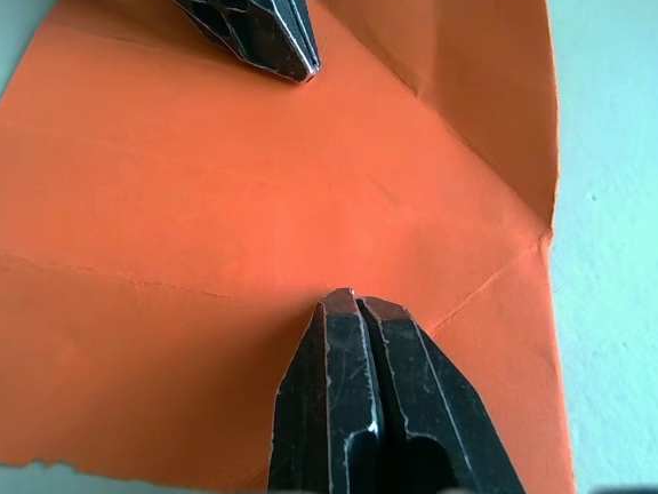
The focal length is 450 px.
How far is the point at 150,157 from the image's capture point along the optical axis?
0.118m

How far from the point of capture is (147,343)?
95 millimetres

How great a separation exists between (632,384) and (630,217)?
4.6 centimetres

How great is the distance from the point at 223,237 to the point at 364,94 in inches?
2.51

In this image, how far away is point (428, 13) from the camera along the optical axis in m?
0.142

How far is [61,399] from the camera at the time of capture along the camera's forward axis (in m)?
0.088

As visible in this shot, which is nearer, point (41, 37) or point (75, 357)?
point (75, 357)

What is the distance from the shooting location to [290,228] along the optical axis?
4.40 inches

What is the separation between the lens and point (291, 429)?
61 mm

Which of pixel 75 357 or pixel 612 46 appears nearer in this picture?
pixel 75 357

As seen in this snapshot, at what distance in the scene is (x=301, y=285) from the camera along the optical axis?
10.5 centimetres

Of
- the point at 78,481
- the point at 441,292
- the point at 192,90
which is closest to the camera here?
the point at 78,481

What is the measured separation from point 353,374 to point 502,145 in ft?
0.300

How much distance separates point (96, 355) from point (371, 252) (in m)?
0.066

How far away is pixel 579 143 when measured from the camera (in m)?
0.129

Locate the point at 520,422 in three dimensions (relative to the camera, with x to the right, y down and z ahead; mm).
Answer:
(40, 36, 91)

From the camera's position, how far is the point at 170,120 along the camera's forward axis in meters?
0.125

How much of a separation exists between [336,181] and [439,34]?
0.063 m

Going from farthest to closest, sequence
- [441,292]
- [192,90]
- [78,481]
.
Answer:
[192,90], [441,292], [78,481]

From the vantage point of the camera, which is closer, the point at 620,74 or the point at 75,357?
the point at 75,357

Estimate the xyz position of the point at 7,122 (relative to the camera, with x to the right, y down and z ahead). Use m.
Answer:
(-0.088, -0.034, 0.121)

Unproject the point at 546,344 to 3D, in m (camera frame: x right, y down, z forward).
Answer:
(0.050, 0.023, 0.103)

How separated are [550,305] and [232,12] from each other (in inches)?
4.32
